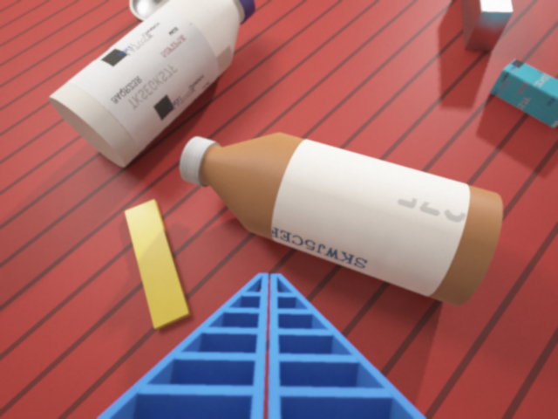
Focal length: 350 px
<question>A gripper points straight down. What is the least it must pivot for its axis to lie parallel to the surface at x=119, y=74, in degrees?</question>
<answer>68°</answer>
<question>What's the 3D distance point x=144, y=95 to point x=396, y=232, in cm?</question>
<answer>18.5 cm</answer>
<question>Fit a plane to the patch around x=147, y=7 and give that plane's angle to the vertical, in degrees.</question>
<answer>55°</answer>
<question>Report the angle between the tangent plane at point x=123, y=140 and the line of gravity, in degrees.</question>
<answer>8°</answer>
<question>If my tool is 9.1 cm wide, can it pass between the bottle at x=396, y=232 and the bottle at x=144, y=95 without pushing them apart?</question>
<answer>nope</answer>
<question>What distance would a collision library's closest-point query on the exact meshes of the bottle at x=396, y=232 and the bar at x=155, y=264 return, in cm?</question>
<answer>3.4 cm</answer>
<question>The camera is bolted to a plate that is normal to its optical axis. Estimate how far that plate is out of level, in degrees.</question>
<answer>28°</answer>
